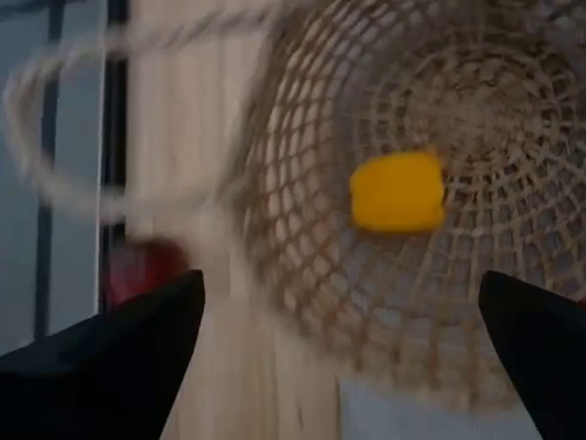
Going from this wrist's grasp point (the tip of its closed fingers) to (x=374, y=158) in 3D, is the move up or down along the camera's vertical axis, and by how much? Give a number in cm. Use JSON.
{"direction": "up", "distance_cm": 8.3}

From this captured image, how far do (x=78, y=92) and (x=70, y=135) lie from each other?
2.33 inches

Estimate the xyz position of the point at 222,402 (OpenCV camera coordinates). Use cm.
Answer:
(-7.3, 19.1, 41.5)

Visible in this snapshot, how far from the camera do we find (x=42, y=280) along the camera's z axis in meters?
0.515

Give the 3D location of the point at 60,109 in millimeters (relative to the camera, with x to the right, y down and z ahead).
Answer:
(-307, -146, 537)

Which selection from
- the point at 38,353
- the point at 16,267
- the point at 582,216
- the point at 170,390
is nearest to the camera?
the point at 38,353

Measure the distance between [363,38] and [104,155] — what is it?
1.101 feet

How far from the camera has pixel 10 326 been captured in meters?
0.518

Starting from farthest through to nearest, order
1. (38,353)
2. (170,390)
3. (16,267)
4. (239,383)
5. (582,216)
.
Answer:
(16,267) → (239,383) → (582,216) → (170,390) → (38,353)

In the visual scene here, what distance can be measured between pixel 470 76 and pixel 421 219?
0.534 ft

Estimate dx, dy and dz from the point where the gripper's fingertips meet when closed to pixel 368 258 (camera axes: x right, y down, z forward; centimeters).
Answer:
(5.8, 1.8, 27.7)

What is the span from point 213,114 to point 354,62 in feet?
0.580

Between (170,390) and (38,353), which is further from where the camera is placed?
(170,390)

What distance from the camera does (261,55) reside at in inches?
8.56

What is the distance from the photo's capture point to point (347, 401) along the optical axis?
0.378 m

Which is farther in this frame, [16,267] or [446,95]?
[16,267]

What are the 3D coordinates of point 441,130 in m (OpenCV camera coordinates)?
(0.146, -0.088, 0.380)

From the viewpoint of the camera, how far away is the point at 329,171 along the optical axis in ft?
1.350

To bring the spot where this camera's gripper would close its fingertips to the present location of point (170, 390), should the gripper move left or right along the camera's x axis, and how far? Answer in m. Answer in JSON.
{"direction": "left", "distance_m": 0.043}

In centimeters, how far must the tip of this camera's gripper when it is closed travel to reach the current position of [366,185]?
25.8

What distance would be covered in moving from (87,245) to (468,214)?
1.425 ft

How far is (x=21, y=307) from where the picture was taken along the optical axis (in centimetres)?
51.9

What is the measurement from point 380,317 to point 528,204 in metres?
0.171

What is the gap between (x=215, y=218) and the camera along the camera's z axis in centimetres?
45.2

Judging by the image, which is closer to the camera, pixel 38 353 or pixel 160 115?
pixel 38 353

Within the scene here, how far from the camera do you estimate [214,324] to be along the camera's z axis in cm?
43.1

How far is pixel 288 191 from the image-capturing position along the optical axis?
0.391 m
